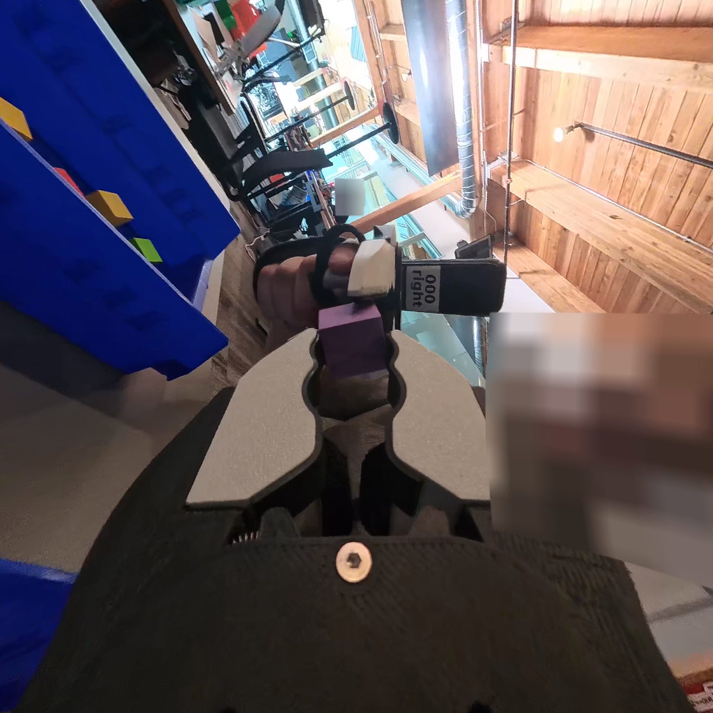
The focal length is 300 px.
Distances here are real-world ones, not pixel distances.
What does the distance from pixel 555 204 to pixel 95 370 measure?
4.051m

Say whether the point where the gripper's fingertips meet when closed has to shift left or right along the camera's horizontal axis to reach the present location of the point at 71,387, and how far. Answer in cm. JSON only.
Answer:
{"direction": "left", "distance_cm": 20.2}

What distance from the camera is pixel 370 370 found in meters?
0.129

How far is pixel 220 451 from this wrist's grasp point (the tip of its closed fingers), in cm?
8.4

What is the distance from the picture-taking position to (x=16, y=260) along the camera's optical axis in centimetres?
17.5

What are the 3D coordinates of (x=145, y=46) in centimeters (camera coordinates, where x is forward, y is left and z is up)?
(140.6, 99.1, 145.7)

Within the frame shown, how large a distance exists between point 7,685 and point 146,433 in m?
0.159

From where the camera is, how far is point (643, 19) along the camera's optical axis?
2.077m

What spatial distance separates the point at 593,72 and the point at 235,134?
103.93 inches

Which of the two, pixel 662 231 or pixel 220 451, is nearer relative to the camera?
pixel 220 451

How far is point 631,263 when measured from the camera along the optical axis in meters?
2.537

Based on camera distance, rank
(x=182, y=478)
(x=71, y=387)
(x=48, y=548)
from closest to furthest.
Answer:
(x=182, y=478) < (x=48, y=548) < (x=71, y=387)

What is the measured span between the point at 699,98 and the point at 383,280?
3.339 metres

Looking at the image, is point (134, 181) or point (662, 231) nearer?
point (134, 181)

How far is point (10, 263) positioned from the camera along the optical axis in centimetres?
17.6

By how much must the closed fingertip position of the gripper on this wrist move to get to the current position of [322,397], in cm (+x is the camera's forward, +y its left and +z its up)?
(31.2, 5.1, -7.2)

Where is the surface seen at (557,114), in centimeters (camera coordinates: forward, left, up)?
(301.8, -202.9, 244.4)

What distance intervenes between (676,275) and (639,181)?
912 mm

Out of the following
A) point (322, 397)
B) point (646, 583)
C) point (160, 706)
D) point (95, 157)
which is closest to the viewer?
point (160, 706)

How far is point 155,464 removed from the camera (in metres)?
0.070

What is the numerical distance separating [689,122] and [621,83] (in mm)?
636

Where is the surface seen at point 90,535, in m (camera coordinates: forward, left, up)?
(0.188, 0.167, -0.112)

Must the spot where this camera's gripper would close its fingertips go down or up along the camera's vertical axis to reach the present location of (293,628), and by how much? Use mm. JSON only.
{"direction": "down", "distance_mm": 48}

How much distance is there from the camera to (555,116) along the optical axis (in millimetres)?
3044

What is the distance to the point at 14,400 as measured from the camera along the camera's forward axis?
0.180 m

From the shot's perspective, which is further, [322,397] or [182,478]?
[322,397]

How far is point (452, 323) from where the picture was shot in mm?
4637
